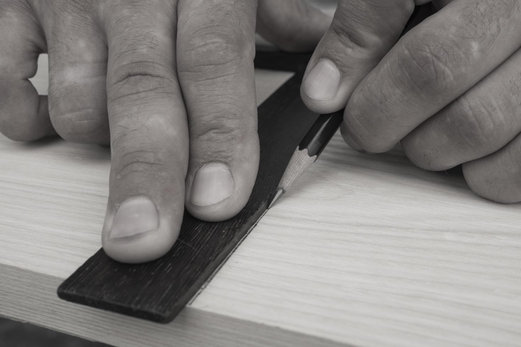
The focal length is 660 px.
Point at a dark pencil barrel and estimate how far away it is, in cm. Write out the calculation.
Position in the image: (321, 133)
Endpoints: (307, 152), (341, 109)
Span in pixels = sqrt((341 - 307)^2 + (152 - 109)^2) = 55 px
Real span: about 1.7 cm
Depth = focal length * real span / span in pixels = 660 * 1.7 / 55 = 20.4 cm
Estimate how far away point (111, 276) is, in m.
0.152
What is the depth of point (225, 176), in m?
0.178
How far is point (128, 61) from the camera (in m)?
0.197
